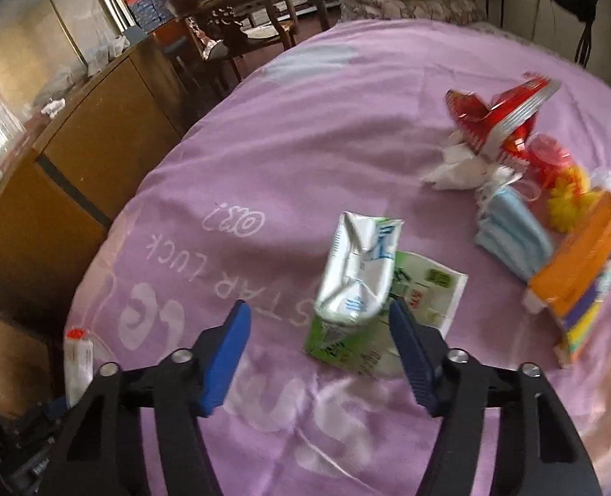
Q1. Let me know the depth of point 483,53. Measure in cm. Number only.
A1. 26.7

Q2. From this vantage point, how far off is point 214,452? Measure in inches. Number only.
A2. 5.4

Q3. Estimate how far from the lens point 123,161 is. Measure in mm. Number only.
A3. 434

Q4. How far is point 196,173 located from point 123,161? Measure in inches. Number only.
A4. 12.6

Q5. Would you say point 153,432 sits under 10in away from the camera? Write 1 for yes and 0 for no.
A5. 1

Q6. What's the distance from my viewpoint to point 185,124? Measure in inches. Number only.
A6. 39.0

